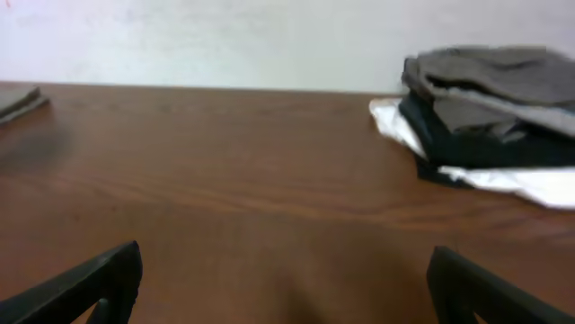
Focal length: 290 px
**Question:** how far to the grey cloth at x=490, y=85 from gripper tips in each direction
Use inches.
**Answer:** 8.9 in to the right, 0.5 in up and 10.1 in forward

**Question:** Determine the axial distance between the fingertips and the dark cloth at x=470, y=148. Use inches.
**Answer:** ~9.0 in

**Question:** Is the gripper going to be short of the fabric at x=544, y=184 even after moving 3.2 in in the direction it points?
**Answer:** Yep

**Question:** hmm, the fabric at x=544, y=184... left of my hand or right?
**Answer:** Right

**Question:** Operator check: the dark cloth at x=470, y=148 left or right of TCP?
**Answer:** Right

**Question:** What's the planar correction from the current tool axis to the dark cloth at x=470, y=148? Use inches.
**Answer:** 8.1 in to the right and 2.0 in down

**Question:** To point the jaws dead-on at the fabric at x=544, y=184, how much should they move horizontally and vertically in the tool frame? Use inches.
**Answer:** 10.6 in to the right and 3.0 in down

